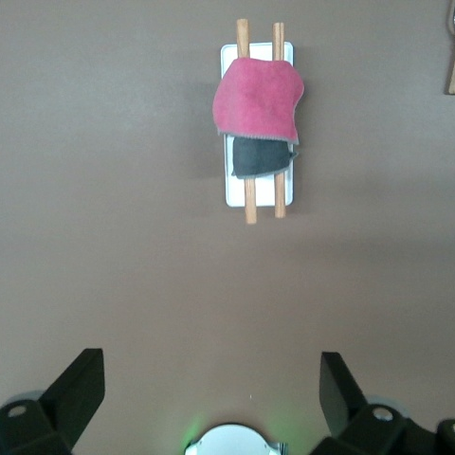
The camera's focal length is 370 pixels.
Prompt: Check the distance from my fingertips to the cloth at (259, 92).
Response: 35.4 centimetres

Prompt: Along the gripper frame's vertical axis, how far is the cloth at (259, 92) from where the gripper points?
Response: up: 20.2 centimetres

